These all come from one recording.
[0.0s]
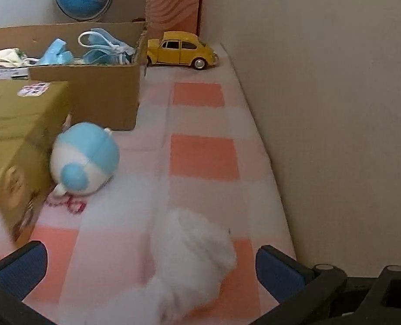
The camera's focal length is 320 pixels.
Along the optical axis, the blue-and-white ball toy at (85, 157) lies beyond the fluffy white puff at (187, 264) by 5.7 cm.
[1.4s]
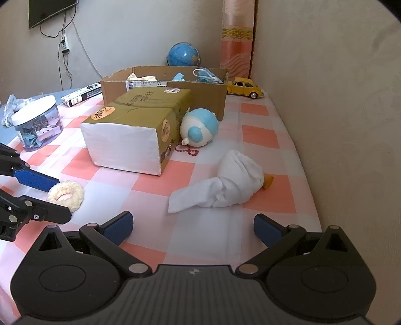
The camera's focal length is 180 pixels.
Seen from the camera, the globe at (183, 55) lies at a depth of 94.7 cm.
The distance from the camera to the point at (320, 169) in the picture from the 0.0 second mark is 19.3 cm.
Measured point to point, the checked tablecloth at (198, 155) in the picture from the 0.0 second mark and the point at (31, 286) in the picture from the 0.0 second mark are 18.3 cm apart.
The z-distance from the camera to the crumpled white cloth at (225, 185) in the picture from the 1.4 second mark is 15.0 cm.
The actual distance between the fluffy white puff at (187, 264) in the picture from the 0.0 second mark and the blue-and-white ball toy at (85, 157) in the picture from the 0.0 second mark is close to 10.0 cm.
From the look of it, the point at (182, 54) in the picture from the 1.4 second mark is 94.4 cm from the camera.
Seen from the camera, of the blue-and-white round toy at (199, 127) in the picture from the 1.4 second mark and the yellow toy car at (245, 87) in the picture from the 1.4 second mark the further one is the yellow toy car.
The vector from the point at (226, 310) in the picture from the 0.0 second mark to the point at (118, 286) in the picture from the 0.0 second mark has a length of 6.1 cm.
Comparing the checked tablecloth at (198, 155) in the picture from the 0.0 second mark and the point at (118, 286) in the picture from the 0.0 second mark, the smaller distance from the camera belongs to the point at (118, 286) in the picture from the 0.0 second mark.
